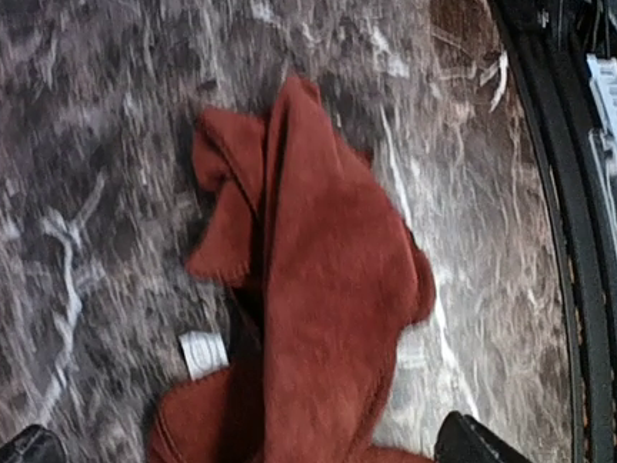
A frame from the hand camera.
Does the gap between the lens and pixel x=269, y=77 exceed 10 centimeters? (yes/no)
Yes
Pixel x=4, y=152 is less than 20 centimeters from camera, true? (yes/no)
No
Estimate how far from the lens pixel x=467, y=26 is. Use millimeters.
Pixel x=467, y=26 sits about 366 millimeters away.
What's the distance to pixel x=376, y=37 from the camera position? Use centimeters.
It's about 35.3 centimeters away.
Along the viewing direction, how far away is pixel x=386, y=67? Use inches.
It's 13.6 inches away.
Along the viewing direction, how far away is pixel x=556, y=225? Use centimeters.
About 33.2 centimeters.
